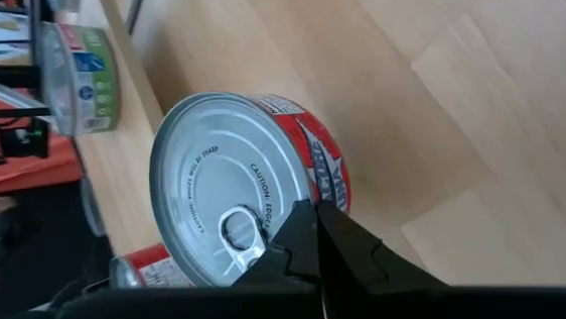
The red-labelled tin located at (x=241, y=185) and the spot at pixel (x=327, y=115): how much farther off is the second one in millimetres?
53 millimeters

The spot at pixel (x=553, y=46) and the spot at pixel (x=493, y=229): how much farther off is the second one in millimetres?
21 millimeters

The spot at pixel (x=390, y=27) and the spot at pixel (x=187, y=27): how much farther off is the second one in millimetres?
123 millimeters

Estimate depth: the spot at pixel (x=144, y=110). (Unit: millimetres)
233 millimeters

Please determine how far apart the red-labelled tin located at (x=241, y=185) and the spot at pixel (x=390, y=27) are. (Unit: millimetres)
95 millimeters

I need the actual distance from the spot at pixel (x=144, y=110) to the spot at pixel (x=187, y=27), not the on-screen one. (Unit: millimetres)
83 millimeters

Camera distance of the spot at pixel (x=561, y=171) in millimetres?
110 millimeters

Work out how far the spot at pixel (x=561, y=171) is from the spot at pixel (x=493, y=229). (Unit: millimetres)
32 millimeters

